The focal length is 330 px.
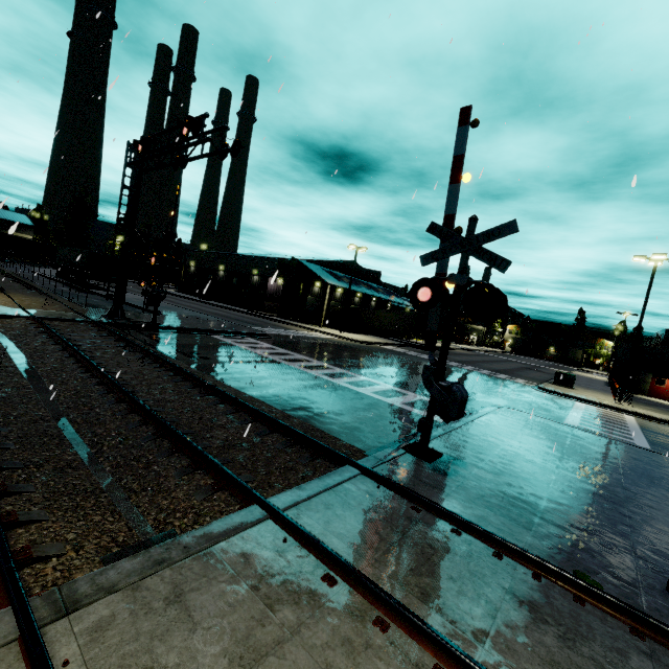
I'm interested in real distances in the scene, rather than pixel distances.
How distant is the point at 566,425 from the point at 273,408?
1129 centimetres

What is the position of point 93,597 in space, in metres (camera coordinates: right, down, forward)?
(-2.02, 2.20, 2.80)

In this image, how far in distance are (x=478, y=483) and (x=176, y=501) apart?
528 centimetres

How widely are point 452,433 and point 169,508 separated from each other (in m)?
7.26

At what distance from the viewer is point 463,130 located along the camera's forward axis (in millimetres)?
7168

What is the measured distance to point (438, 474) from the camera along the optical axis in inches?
255

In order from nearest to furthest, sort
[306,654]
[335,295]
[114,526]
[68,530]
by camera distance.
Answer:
[306,654], [68,530], [114,526], [335,295]

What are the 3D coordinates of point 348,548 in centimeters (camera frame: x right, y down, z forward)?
(17, 255, 399)

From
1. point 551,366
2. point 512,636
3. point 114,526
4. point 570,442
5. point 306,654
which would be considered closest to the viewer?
point 306,654

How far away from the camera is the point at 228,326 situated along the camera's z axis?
2383 cm

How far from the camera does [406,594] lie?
348 centimetres

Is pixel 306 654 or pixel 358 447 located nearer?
pixel 306 654

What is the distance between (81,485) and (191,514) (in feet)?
5.43

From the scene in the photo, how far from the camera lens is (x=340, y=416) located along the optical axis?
9625mm

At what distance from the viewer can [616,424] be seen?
16453mm

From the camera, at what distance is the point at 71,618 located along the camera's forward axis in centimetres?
263

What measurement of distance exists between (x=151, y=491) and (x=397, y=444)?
491cm

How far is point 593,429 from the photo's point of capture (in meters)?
14.5

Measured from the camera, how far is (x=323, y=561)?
3.69 meters

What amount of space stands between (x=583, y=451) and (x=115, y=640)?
11.8 meters

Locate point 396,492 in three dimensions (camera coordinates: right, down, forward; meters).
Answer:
(1.01, 2.58, 5.45)

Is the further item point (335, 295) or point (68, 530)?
point (335, 295)
